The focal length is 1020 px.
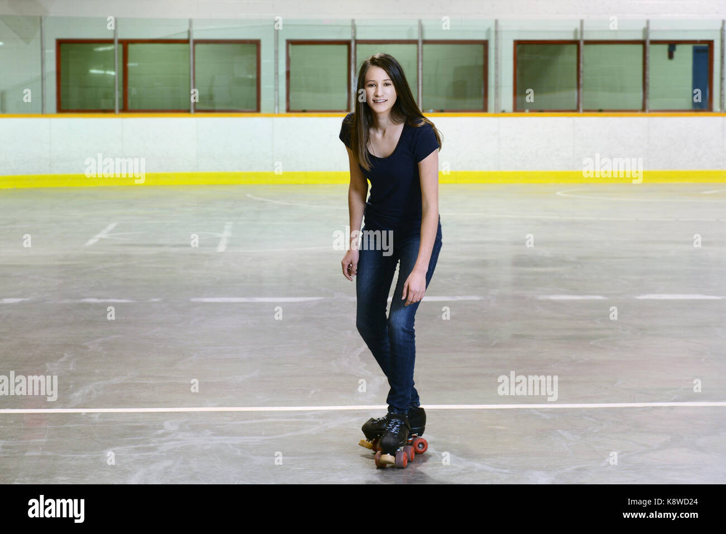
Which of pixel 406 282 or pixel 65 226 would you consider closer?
pixel 406 282

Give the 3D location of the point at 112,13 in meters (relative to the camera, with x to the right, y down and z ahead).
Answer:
(-5.62, -5.69, 22.88)

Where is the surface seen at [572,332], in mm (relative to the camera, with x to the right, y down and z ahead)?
(1446, 455, 7043)

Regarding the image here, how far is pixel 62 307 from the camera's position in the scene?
8062mm

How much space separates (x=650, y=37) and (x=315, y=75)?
305 inches

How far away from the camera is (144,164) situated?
73.3ft

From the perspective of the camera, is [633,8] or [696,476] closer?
[696,476]

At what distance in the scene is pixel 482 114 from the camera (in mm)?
22906

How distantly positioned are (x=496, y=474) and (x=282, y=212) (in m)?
12.4

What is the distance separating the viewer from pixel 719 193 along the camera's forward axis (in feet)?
65.4

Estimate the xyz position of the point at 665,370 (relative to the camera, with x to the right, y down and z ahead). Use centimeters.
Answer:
(175, 60, 589)

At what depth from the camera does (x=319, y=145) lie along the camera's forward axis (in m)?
22.7

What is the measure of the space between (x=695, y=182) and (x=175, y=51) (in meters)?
12.1

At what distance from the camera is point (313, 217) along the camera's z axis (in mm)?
15359

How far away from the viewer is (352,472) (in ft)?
13.4

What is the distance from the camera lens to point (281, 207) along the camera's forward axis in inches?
672

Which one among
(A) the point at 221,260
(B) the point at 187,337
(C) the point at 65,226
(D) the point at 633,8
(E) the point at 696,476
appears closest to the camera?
(E) the point at 696,476

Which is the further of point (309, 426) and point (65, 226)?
point (65, 226)

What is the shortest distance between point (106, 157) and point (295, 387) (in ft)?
58.3

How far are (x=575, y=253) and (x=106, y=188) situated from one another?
515 inches

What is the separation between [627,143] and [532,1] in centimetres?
405

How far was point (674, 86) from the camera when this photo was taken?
2381 centimetres

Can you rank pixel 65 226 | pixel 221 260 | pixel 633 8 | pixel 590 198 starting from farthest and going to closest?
pixel 633 8 → pixel 590 198 → pixel 65 226 → pixel 221 260
